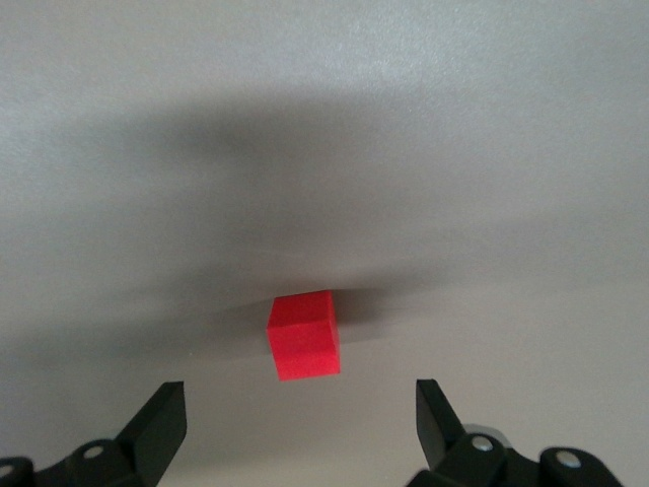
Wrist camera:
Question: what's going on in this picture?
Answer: a red cube sits on a plain grey surface in front of a robot gripper's two black fingers, with soft shadows around it.

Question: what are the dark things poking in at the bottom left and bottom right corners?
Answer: black gripper fingers

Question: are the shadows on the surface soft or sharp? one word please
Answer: soft

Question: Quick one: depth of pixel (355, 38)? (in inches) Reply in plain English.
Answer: I'd estimate 7.5 inches.

